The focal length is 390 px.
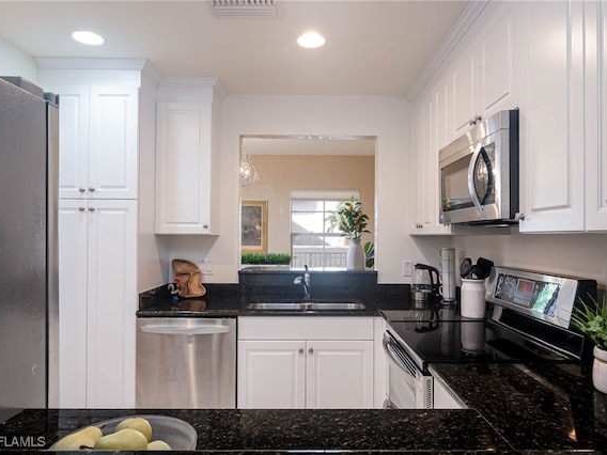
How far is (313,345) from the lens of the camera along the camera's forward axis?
2.45 meters

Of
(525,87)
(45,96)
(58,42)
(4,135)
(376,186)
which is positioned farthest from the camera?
(376,186)

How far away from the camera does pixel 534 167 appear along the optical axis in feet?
4.35

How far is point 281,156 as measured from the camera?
6.35 metres

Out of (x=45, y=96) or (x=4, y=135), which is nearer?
(x=4, y=135)

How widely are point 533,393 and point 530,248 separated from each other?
1001 millimetres

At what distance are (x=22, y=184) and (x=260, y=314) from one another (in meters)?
1.75

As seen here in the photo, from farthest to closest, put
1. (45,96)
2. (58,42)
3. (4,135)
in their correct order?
(58,42)
(45,96)
(4,135)

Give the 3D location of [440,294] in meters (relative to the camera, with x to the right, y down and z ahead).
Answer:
(0.97, 0.47, 2.75)

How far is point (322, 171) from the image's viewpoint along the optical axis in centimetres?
632

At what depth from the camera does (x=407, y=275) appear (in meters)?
3.01

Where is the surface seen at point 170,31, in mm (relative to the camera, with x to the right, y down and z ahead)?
(-694, -1025, 2082)

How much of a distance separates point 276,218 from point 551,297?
5030 millimetres

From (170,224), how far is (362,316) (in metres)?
1.44

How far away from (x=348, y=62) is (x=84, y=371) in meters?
2.47

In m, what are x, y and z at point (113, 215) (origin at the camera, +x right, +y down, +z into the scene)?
(-1.16, -0.08, 2.46)

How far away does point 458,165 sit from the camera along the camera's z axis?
1899 mm

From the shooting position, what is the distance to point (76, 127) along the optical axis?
8.10 ft

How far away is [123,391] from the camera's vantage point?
2.44m

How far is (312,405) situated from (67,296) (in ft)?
5.35

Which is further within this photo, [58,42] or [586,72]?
[58,42]

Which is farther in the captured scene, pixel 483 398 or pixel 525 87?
pixel 525 87

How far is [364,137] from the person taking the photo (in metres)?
3.05
